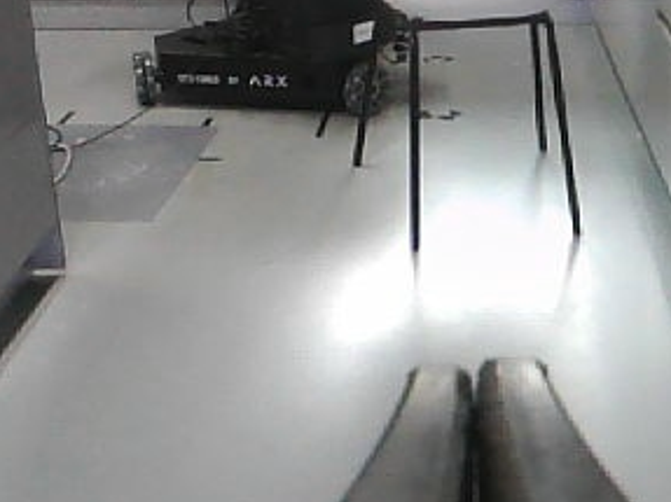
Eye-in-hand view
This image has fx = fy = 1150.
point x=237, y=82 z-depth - 3.27 meters
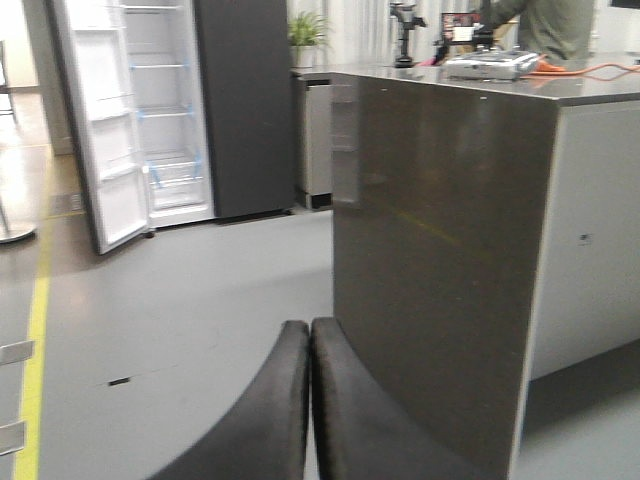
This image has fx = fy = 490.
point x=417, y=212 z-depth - 1.19 meters
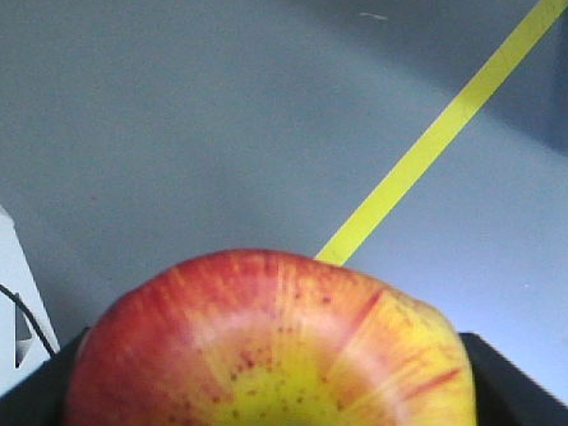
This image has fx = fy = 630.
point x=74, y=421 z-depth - 0.09 meters
